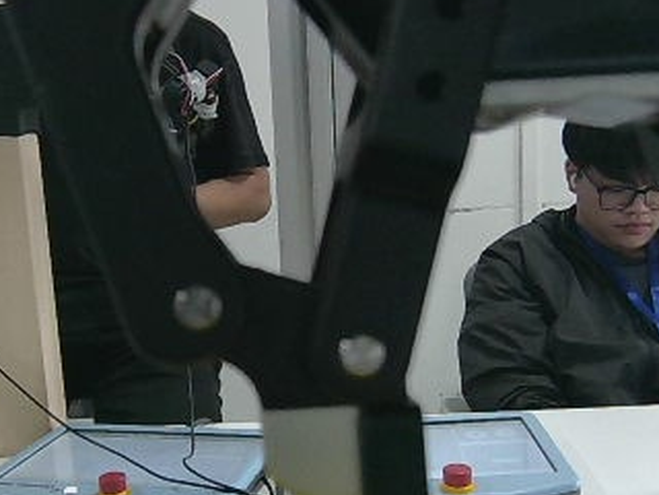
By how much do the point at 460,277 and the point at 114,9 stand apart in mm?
2406

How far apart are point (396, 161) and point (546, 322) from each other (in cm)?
152.3

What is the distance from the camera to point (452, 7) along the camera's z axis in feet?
0.37

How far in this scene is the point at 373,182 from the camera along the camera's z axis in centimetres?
11.4

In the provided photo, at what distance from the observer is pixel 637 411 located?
4.082 ft

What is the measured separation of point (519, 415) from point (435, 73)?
1.08 metres

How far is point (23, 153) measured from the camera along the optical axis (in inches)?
44.44

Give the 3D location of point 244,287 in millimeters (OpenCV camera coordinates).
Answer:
(-10, 5, 115)

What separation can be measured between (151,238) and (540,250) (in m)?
1.60

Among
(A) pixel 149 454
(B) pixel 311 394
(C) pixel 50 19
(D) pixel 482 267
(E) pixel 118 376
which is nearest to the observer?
(B) pixel 311 394

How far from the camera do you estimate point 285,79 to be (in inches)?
19.33

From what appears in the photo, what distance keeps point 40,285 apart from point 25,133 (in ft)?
0.61

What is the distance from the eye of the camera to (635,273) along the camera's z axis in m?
1.64

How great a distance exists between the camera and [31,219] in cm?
114.4

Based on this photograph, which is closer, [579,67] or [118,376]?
[579,67]

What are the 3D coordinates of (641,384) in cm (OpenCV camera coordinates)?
(47.0, 20.8, 147.5)

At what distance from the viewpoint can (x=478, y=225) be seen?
247.3cm

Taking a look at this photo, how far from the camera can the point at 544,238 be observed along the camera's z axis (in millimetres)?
1700

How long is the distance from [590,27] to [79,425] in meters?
1.14

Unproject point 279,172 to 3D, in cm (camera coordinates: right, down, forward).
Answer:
(-2.6, -3.9, 50.0)

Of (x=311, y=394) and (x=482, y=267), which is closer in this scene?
(x=311, y=394)

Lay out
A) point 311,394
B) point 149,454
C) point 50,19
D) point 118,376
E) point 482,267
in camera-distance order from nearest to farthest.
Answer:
point 311,394 → point 50,19 → point 149,454 → point 118,376 → point 482,267
